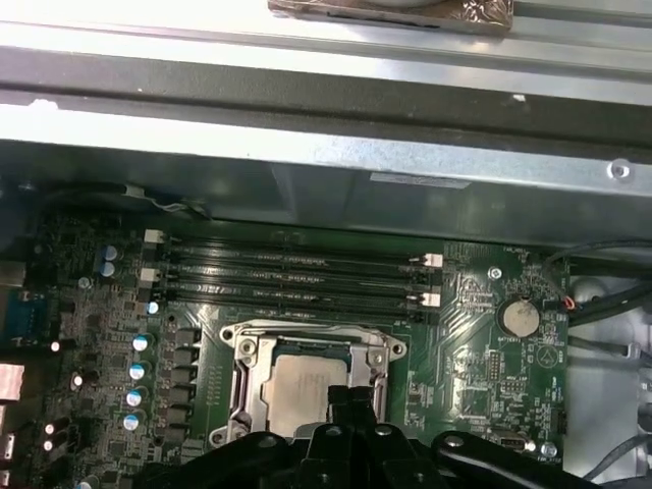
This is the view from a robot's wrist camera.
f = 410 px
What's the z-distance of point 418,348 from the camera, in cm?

22.3

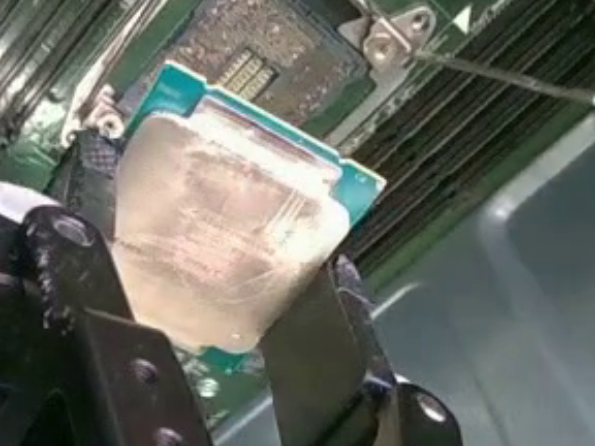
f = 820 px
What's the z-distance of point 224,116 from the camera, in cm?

13.8

